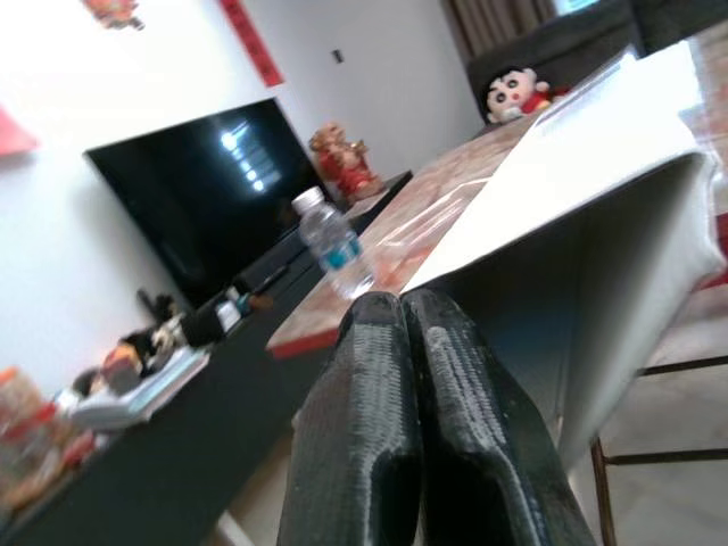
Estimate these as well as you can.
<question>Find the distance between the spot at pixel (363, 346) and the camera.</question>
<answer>Roughly 6.7 centimeters.</answer>
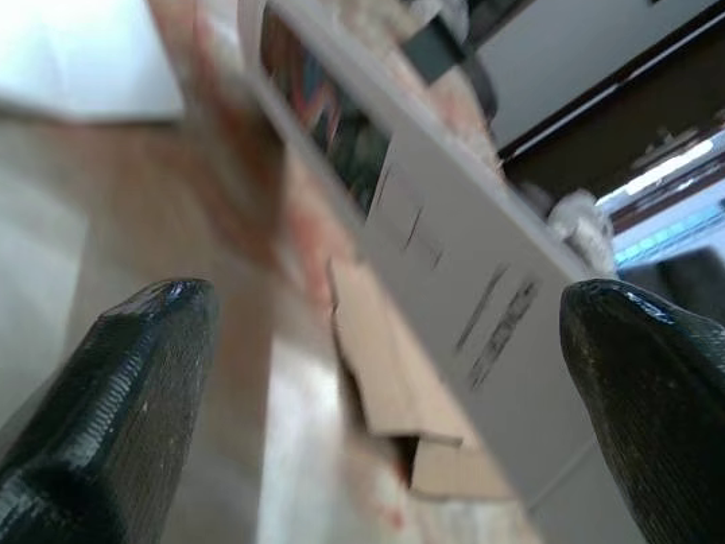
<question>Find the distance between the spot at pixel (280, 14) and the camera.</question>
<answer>Roughly 21.5 centimeters.</answer>
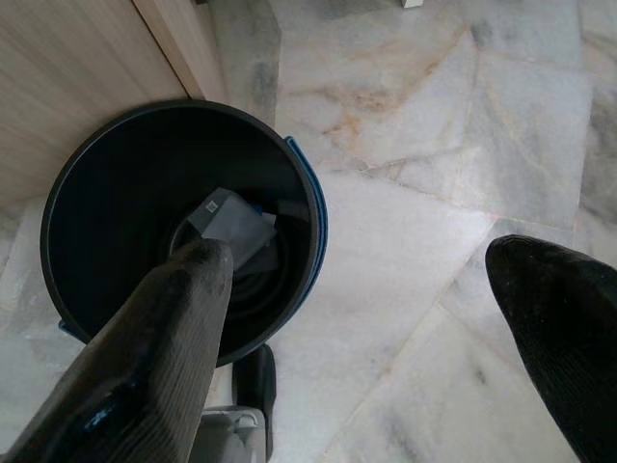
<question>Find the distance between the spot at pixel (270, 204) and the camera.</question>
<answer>Roughly 65.1 centimeters.</answer>
